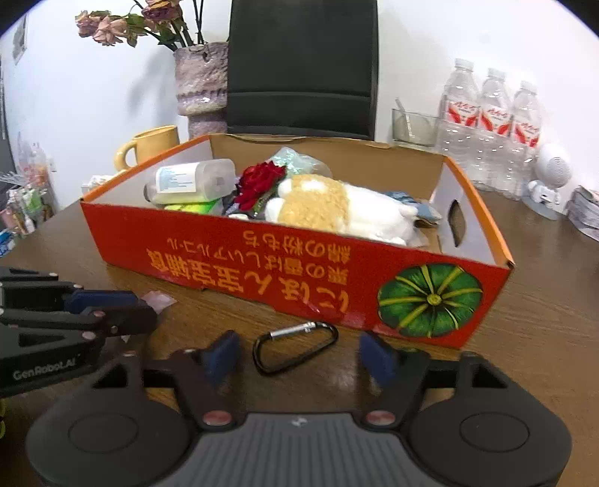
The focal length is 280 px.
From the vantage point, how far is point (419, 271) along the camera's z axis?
0.131m

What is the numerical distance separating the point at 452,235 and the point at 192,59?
519 mm

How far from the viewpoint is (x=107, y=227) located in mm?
192

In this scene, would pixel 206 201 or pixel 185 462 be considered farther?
pixel 206 201

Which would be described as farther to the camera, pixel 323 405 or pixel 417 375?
pixel 323 405

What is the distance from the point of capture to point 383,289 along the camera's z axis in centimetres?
14.6

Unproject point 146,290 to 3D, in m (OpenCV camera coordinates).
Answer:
(-0.127, 0.017, 0.205)

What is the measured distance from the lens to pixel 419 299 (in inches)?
5.64

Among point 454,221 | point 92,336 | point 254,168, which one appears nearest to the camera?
point 92,336

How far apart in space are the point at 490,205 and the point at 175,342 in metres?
0.454

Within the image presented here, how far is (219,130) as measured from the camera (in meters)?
0.497

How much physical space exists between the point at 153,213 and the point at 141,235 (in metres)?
0.032

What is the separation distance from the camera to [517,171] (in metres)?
0.368

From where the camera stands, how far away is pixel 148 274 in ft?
0.705

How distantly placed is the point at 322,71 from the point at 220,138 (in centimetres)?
18.7

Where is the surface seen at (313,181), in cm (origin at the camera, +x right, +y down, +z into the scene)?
(1.1, -7.1, 21.7)

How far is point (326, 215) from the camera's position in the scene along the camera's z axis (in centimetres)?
18.6

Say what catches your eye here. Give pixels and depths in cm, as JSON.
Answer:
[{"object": "red-and-orange cardboard box", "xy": [299, 277], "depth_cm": 16.0}, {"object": "silver gate", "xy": [291, 331], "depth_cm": 17.2}, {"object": "yellow-and-white plush toy", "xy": [330, 210], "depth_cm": 19.3}]
